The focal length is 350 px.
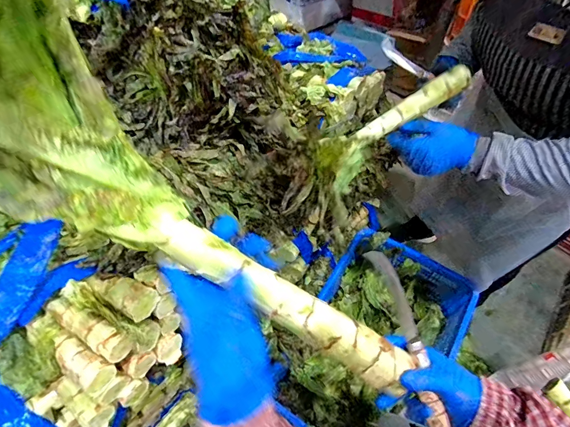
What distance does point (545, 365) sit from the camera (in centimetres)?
92.8

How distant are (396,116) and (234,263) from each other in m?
0.451

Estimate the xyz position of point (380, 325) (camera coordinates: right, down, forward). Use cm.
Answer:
(31.0, 36.2, 111.6)

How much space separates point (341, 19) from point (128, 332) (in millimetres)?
1795

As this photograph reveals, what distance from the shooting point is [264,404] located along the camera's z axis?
0.911ft

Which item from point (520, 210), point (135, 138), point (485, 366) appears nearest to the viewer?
point (135, 138)

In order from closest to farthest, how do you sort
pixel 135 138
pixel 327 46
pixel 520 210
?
pixel 135 138, pixel 520 210, pixel 327 46

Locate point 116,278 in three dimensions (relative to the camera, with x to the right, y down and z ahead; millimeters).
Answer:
(-273, 106, 600)

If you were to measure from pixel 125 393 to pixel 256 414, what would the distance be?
0.450m

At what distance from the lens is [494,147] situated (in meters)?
0.533

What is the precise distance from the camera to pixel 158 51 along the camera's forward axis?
0.573 metres

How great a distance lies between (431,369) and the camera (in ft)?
1.187

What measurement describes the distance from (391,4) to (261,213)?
1.408m

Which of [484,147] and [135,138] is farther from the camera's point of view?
[135,138]

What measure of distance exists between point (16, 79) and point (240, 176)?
0.460 meters

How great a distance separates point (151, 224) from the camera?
0.263 m

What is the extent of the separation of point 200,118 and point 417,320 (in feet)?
3.079

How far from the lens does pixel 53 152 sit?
0.748 feet

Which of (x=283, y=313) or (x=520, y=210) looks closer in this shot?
(x=283, y=313)

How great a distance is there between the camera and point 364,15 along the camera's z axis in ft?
5.641

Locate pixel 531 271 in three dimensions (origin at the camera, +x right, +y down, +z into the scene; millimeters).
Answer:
(937, 219, 1274)

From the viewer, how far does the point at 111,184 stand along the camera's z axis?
24.6 cm

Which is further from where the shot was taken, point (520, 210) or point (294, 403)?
point (294, 403)
